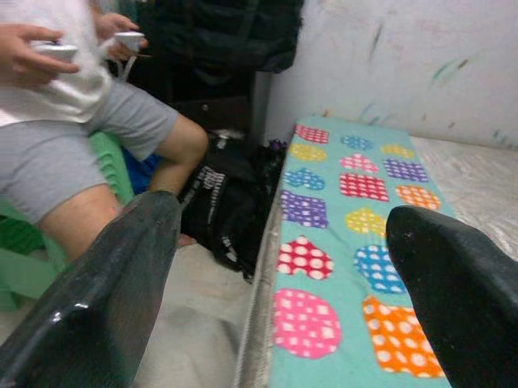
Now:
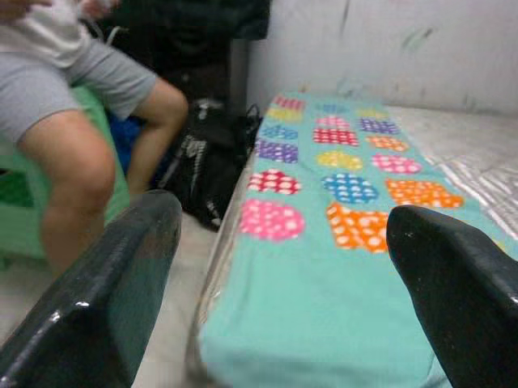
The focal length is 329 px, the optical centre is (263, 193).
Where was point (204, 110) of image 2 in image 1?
[223, 140]
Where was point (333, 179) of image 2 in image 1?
[366, 254]
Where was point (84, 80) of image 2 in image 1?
[103, 127]
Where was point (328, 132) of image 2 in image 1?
[355, 179]
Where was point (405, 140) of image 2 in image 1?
[437, 192]
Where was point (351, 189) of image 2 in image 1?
[386, 270]
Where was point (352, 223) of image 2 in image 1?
[392, 329]
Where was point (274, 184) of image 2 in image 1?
[305, 262]
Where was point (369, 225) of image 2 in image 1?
[410, 333]
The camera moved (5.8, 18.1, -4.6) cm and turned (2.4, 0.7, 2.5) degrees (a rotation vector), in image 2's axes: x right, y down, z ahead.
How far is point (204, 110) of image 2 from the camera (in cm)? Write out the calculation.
Same point in image 1: (223, 140)
Lens distortion: small
Without the rotation = (223, 140) rotated by (-2.4, -0.7, -2.5) degrees = (217, 156)
Shift in y = 156 - 110 = 46 px
Pixels from centre = 156 - 193 = -37 px
Depth = (focal length × move down - pixels from centre × move ahead) / shift = (329 × 18.1 - (-37) × (-4.6)) / 46 = (5954.9 - 170.2) / 46 = 5784.7 / 46 = 125.8 cm
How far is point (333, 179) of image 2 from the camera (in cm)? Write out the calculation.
Same point in image 1: (366, 254)
Lens distortion: small
Without the rotation = (366, 254) rotated by (-2.4, -0.7, -2.5) degrees = (365, 264)
Shift in y = 264 - 179 = 85 px
Pixels from centre = 264 - 193 = 71 px
Depth = (focal length × move down - pixels from centre × move ahead) / shift = (329 × 18.1 - 71 × (-4.6)) / 85 = (5954.9 - (-326.6)) / 85 = 6281.5 / 85 = 73.9 cm
